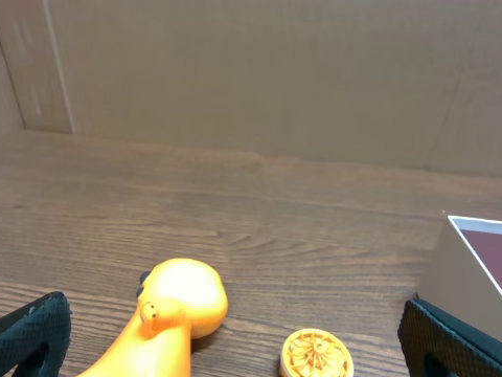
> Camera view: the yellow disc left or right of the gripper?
right
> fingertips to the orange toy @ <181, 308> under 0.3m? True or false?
true
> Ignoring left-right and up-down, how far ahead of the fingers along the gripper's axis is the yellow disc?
0.099m
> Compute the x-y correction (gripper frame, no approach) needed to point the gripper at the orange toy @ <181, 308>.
left: 0.038m, down: 0.102m
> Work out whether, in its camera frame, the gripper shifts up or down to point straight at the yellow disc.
down
